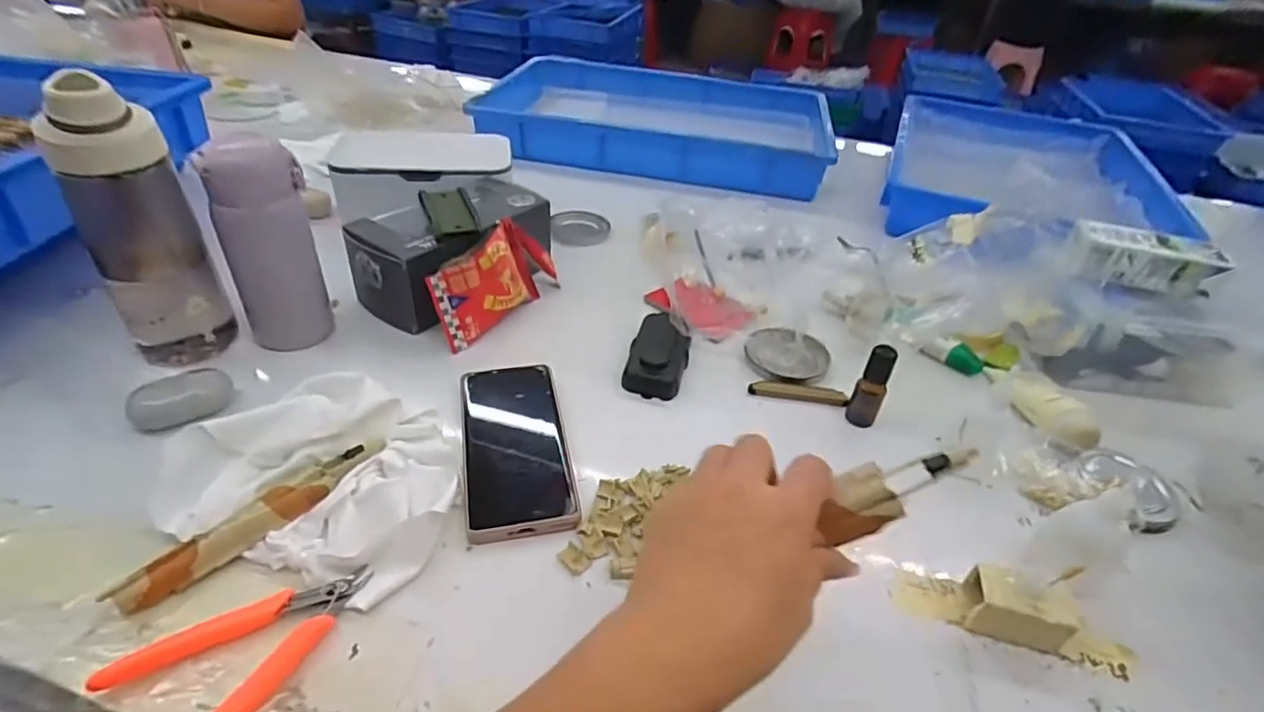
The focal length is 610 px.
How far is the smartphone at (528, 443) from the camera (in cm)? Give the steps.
Opposite edges: (521, 366), (521, 538)
Actual size parallel to the image plane ~ 13.0 cm
Size in the image = 538 - 366 = 172 px
Depth = focal length * actual size / size in the image = 610 * 13.0 / 172 = 46.1 cm
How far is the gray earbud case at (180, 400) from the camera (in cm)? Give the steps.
Opposite edges: (125, 414), (233, 383)
Actual size parallel to the image plane ~ 8.4 cm
Size in the image = sqrt((233 - 125)**2 + (414 - 383)**2) = 112 px
Depth = focal length * actual size / size in the image = 610 * 8.4 / 112 = 45.8 cm
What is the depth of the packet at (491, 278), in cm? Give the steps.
Opposite edges: (439, 321), (540, 243)
Actual size parallel to the image plane ~ 12.2 cm
Size in the image = sqrt((540 - 439)**2 + (321 - 243)**2) = 128 px
Depth = focal length * actual size / size in the image = 610 * 12.2 / 128 = 58.1 cm
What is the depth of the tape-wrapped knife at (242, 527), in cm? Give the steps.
Opposite edges: (117, 607), (383, 441)
Actual size parallel to the image plane ~ 19.9 cm
Size in the image = sqrt((383 - 117)**2 + (607 - 441)**2) = 314 px
Depth = focal length * actual size / size in the image = 610 * 19.9 / 314 = 38.7 cm
